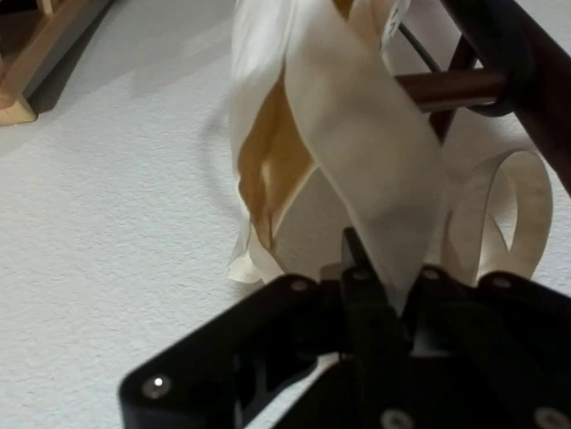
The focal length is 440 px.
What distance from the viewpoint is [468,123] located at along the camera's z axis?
0.59m

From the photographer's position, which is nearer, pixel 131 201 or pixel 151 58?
pixel 131 201

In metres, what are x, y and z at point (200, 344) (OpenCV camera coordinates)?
(-0.019, 0.029, 0.097)

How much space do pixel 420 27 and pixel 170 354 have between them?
0.84m

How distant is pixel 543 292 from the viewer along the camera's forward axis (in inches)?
4.56

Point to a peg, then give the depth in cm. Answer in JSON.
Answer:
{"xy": [455, 89], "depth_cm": 21.3}

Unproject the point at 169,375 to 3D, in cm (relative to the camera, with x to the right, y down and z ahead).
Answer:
(-2.3, 3.2, 8.8)

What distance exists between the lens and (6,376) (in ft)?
1.39

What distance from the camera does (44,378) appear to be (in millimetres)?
416

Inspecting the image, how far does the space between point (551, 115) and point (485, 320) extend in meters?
0.18

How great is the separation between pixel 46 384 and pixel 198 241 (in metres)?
0.20

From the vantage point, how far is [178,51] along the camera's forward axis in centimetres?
91.1

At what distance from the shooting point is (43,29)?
2.574 ft

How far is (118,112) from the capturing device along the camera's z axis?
0.76 meters

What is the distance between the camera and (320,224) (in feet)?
1.67

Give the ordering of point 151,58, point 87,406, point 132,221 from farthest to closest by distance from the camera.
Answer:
point 151,58 → point 132,221 → point 87,406

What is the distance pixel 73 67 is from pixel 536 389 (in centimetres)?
103.7

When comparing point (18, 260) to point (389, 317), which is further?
point (18, 260)
